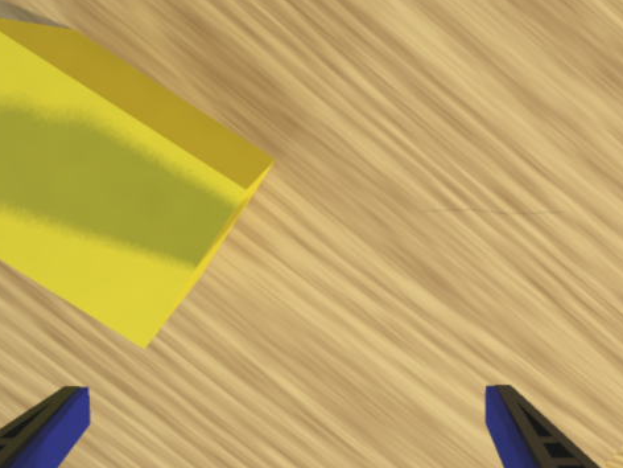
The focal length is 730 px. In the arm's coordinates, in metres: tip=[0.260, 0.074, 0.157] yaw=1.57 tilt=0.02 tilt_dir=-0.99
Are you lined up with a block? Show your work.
Block: pixel (81, 171)
Going straight down, the gripper lands at: (315, 270)
Gap right in the picture ≈ -0.049 m
Gap up in the picture ≈ 0.039 m
Picture right, in the arm's axes = (cos(yaw), sin(yaw)) = (cos(1.57), sin(1.57)) = (0.001, 1.000)
Picture up, in the arm's axes = (-sin(yaw), cos(yaw)) = (-1.000, 0.001)
Move = gap right × picture right + gap up × picture up = -0.049 × (0.001, 1.000) + 0.039 × (-1.000, 0.001) = (-0.039, -0.049) m
New position = tip + move = (0.260, 0.074) + (-0.039, -0.049) = (0.221, 0.025) m
Length of the move = √((-0.039)² + (-0.049)²) = 0.063 m
Lined up (within 0.02 m)? 0.063 ≥ 0.02, so no
